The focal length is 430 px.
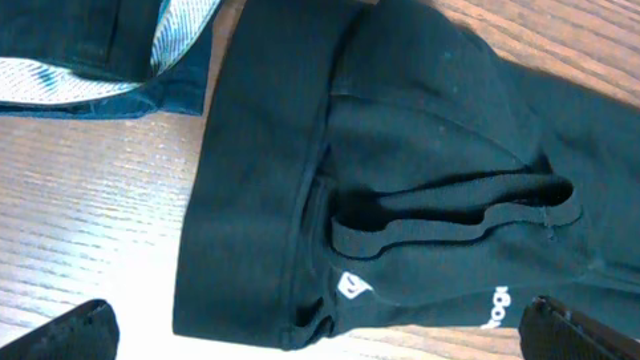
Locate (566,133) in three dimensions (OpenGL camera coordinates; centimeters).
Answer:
(16.8, 3.2, -29.1)

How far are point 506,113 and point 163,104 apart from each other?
0.673ft

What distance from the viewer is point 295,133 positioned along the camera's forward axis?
252 millimetres

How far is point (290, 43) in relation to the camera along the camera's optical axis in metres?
0.249

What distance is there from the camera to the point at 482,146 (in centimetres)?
27.1

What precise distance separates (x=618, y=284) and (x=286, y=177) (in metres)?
0.250

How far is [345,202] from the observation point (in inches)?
10.31

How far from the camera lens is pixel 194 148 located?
24.1 centimetres

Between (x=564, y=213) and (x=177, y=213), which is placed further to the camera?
(x=564, y=213)

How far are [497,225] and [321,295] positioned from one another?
11.8 cm

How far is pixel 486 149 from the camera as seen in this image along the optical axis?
272 mm

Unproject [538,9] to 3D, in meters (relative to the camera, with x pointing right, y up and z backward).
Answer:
(0.147, 0.114, -0.285)

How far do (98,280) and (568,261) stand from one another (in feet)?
0.957

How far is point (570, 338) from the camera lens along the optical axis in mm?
79

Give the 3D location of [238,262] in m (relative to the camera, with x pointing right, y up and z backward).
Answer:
(-0.047, -0.047, -0.249)

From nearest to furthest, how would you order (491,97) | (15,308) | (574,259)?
(15,308), (491,97), (574,259)

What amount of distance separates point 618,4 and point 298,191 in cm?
26.4

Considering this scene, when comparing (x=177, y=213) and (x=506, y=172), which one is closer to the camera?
(x=177, y=213)

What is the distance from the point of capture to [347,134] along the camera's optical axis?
0.258 meters

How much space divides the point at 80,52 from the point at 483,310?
267mm

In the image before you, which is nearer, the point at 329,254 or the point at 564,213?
the point at 329,254

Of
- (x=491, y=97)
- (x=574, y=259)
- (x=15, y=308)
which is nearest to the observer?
(x=15, y=308)

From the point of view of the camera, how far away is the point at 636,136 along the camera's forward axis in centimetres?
30.6
